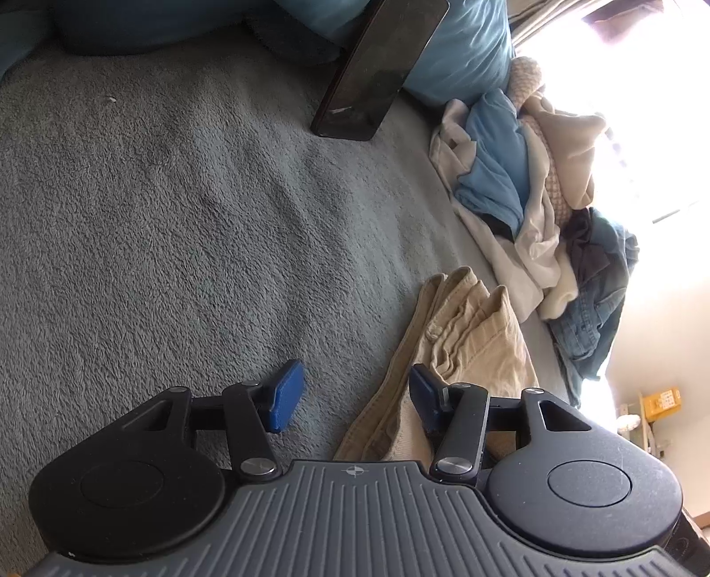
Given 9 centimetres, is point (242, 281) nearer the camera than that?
no
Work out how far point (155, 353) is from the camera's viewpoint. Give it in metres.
around 0.119 metres
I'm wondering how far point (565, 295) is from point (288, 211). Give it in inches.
around 17.6 inches
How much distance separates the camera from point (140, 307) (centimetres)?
around 12.0 centimetres
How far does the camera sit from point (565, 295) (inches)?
around 17.6 inches
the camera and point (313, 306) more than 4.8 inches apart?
yes
